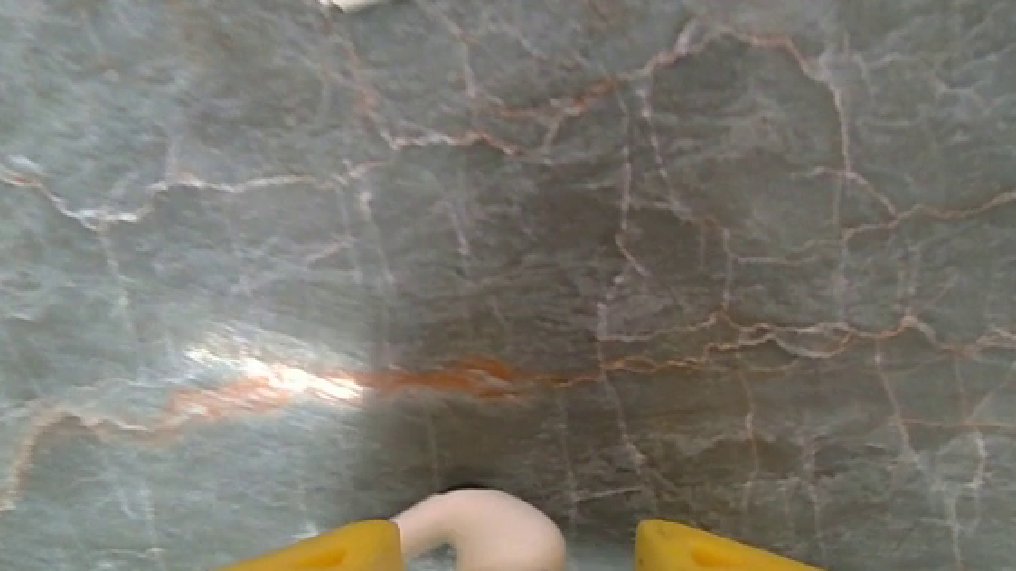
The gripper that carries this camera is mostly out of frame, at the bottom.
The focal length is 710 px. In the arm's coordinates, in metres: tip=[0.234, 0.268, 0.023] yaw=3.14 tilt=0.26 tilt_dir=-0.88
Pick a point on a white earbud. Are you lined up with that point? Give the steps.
White earbud: at (505, 561)
Spot straight below the gripper: (518, 552)
Offset right in the picture ≈ -0.001 m
Offset up in the picture ≈ -0.001 m
Picture right, in the arm's axes = (cos(yaw), sin(yaw)) = (cos(3.14), sin(3.14)) = (-1.000, 0.002)
Picture up, in the arm's axes = (-sin(yaw), cos(yaw)) = (-0.002, -1.000)
Move = offset right * picture right + offset up * picture up = -0.001 * (-1.000, 0.002) + (-0.001) * (-0.002, -1.000) = (0.001, 0.001) m
Goal = tip + move = (0.234, 0.268) + (0.001, 0.001) = (0.235, 0.269) m
Distance to move = sqrt(0.001^2 + 0.001^2) = 0.001 m
Lined up (within 0.02 m)? 0.001 < 0.02, so yes
